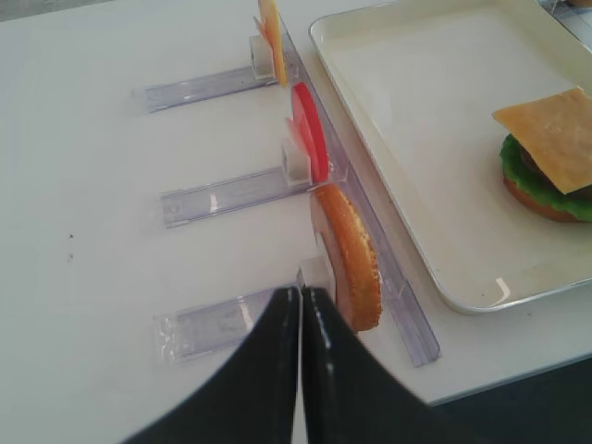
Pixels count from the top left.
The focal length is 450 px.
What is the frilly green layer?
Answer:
lettuce
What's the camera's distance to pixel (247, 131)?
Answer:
I'd estimate 445 mm.
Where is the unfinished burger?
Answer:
The unfinished burger is on the cream-coloured tray.
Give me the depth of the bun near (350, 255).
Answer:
About 263 mm from the camera.
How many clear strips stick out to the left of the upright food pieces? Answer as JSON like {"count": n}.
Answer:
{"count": 3}
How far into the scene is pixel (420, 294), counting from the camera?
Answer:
The depth is 348 mm.
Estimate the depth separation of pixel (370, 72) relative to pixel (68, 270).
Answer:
127 mm, approximately.
